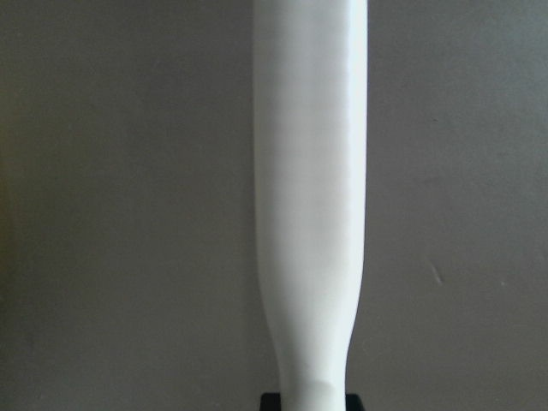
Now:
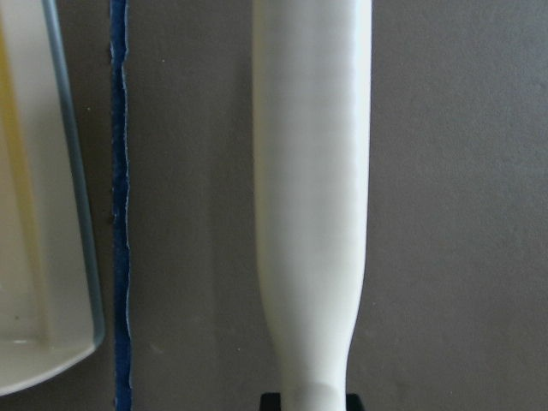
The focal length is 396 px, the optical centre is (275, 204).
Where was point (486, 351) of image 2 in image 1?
[80, 309]
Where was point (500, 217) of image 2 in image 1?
[74, 206]
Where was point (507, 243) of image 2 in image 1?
[82, 226]
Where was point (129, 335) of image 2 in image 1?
out of view
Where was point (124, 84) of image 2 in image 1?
out of view
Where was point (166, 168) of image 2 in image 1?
out of view
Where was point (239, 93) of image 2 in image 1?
out of view
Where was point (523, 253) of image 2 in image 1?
[96, 234]
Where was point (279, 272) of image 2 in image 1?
moved
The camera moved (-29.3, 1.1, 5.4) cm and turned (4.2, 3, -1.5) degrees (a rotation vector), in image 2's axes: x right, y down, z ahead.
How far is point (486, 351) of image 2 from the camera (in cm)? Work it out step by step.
In image 1: (80, 309)
Lens distortion: small
With the camera's turn undone = (80, 309) rotated by (-4.2, -3, 1.5) degrees = (45, 339)
Disparity in x = 45 - 486 = -441 px
Pixels from centre = 45 - 275 = -230 px
Depth = (focal length * move right - pixels from centre * move ahead) / disparity = (396 * (-29.3) - (-230) * 5.4) / (-441) = (-11602.8 - (-1242)) / (-441) = -10360.8 / (-441) = 23.5 cm
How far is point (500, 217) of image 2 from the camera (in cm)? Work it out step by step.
In image 1: (74, 206)
Lens distortion: small
With the camera's turn undone = (74, 206) rotated by (-4.2, -3, 1.5) degrees = (46, 230)
Disparity in x = 46 - 500 = -454 px
Pixels from centre = 46 - 275 = -229 px
Depth = (focal length * move right - pixels from centre * move ahead) / disparity = (396 * (-29.3) - (-229) * 5.4) / (-454) = (-11602.8 - (-1236.6)) / (-454) = -10366.2 / (-454) = 22.8 cm
